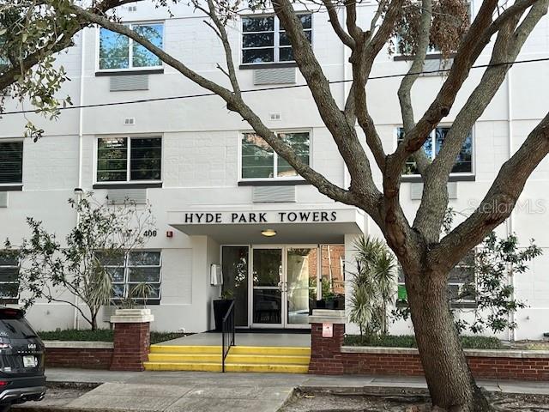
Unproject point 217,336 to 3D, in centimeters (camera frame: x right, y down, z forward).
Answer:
(-127, 290, 1535)

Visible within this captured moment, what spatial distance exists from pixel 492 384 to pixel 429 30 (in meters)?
5.79

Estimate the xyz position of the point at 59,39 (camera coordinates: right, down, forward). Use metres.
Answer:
(-3.55, -2.76, 11.35)

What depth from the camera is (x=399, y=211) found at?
8.80 meters

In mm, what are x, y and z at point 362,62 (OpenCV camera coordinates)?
(1113, -1820, 8703)

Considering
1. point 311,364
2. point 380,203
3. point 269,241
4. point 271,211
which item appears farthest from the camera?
point 269,241

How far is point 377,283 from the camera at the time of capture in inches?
519

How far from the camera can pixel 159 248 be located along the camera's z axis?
16.5 meters

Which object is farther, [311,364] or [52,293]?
[52,293]

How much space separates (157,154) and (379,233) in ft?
18.9

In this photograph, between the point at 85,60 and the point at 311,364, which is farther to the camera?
the point at 85,60

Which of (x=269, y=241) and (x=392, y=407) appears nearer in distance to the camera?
(x=392, y=407)

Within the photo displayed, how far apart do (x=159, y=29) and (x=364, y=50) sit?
385 inches

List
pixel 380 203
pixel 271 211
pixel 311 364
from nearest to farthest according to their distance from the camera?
pixel 380 203, pixel 311 364, pixel 271 211

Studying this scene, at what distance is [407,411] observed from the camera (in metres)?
9.51

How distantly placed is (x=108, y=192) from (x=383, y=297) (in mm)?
7384

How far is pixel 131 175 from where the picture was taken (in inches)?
668

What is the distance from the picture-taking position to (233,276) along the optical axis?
690 inches

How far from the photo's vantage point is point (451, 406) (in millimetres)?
8789

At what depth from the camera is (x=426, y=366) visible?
9.02 meters

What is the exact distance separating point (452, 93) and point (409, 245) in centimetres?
205

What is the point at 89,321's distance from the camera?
49.9 ft

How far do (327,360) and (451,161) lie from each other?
455 centimetres
